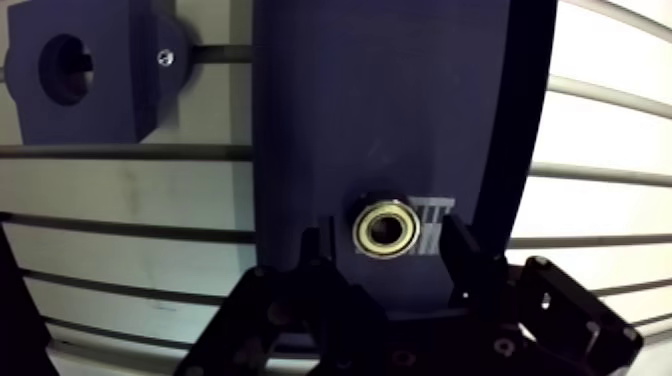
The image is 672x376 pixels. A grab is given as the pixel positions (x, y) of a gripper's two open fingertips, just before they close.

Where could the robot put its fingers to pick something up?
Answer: [[332, 247], [437, 196]]

